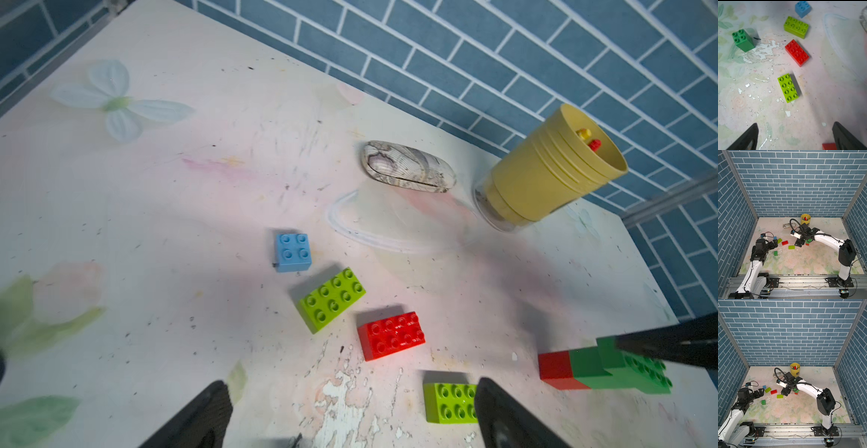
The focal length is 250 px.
In the left-right direction, the joined red-and-green stem seen at x=598, y=366 is displaced from the claw by 26.6 cm to the right.
For the fingertips to be even with the joined red-and-green stem seen at x=598, y=366, the arm must advance 12.1 cm.
